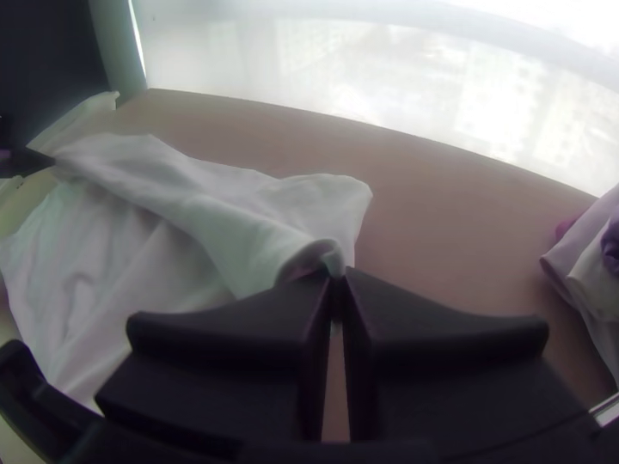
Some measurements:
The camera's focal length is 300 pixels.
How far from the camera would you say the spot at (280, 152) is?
~400 mm

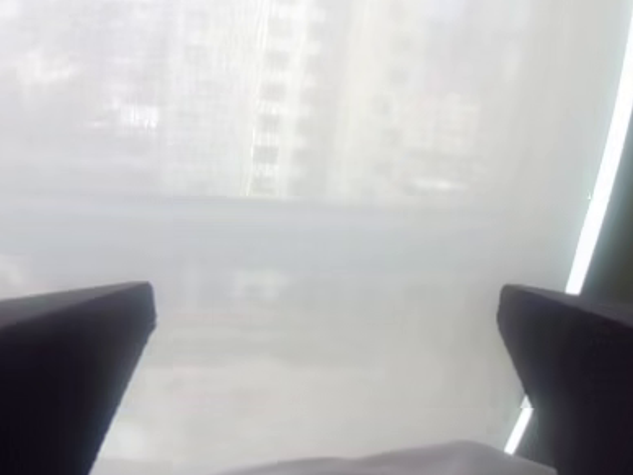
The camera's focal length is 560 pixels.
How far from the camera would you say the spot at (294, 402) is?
~633 mm

